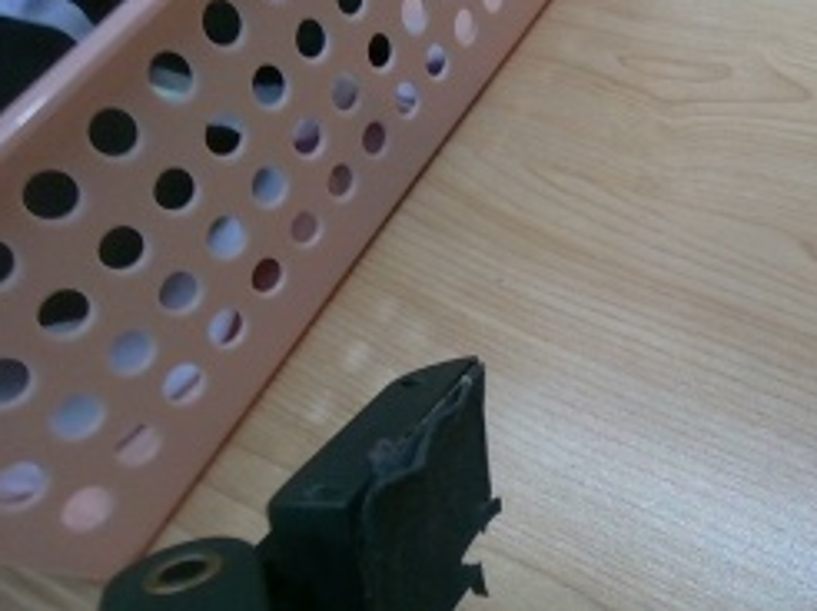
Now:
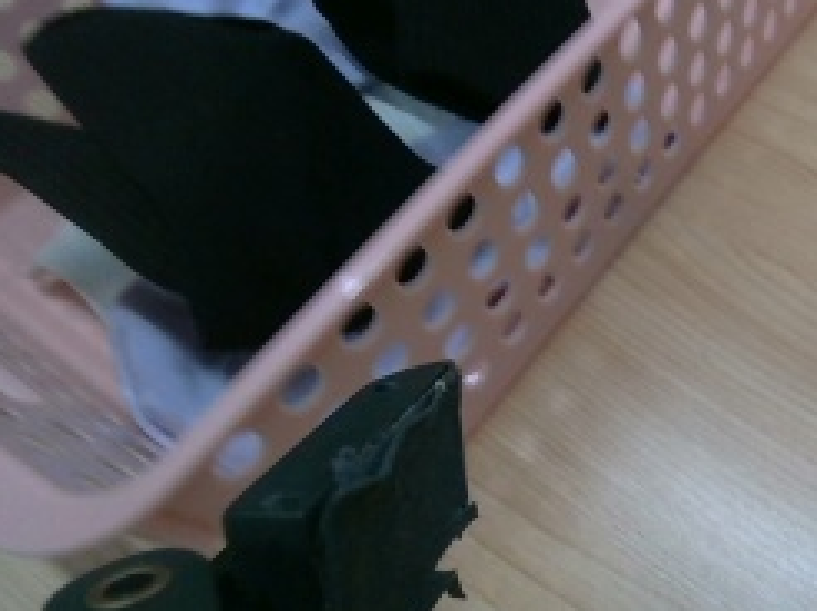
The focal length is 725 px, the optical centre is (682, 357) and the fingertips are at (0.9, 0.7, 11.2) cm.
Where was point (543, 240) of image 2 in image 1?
[271, 175]
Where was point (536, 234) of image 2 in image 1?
[256, 167]
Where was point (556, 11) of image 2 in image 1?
out of view
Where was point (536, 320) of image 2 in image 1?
[301, 268]
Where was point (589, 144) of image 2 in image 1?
[300, 59]
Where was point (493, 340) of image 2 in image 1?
[239, 288]
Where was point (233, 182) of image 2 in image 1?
out of view
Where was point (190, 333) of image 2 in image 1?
out of view
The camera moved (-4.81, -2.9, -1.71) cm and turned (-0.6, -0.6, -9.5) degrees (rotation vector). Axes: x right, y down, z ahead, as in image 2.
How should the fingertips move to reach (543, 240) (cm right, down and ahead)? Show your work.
In image 1: (271, 175)
Lens distortion: small
Without the rotation = (271, 175) rotated by (0.6, 0.6, 9.5) degrees = (316, 103)
Parallax in x = 316 - 543 = -227 px
Pixels from centre = 316 - 682 = -366 px
Depth = (focal length · move right - pixels from centre · move ahead) / parallax = (725 · (-4.81) - (-366) · (-1.71)) / (-227) = (-3487.25 - 625.86) / (-227) = -4113.11 / (-227) = 18.1 cm
Right of the camera = (x - centre x) · depth / focal length = (543 - 682) · 18.1 / 725 = -3.5 cm
Down from the camera = (y - centre y) · depth / focal length = (240 - 357) · 18.1 / 725 = -2.9 cm
From the fingertips = (right, down, depth) - fingertips = (-3.5, -2.9, 18.1) - (0.9, 0.7, 11.2) = (-4.4, -3.6, 6.9) cm
If I closed now, would that point be between the fingertips? no
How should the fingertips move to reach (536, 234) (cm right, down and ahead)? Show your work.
In image 1: (256, 167)
Lens distortion: small
Without the rotation = (256, 167) rotated by (0.6, 0.6, 9.5) degrees = (302, 93)
Parallax in x = 302 - 536 = -234 px
Pixels from centre = 302 - 682 = -380 px
Depth = (focal length · move right - pixels from centre · move ahead) / parallax = (725 · (-4.81) - (-380) · (-1.71)) / (-234) = (-3487.25 - 649.8) / (-234) = -4137.05 / (-234) = 17.7 cm
Right of the camera = (x - centre x) · depth / focal length = (536 - 682) · 17.7 / 725 = -3.6 cm
Down from the camera = (y - centre y) · depth / focal length = (234 - 357) · 17.7 / 725 = -3.0 cm
From the fingertips = (right, down, depth) - fingertips = (-3.6, -3.0, 17.7) - (0.9, 0.7, 11.2) = (-4.5, -3.7, 6.5) cm
If I closed now, would that point be between the fingertips? no
